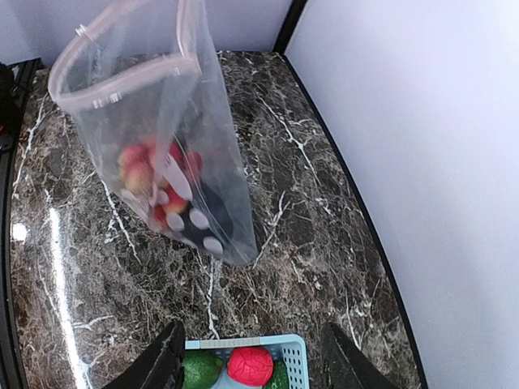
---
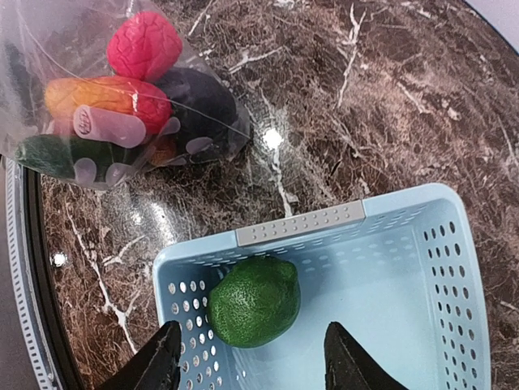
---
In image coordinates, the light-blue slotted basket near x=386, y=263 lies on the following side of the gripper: right.
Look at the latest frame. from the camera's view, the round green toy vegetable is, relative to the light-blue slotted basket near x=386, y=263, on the left.
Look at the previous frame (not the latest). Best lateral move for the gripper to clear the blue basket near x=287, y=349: left.
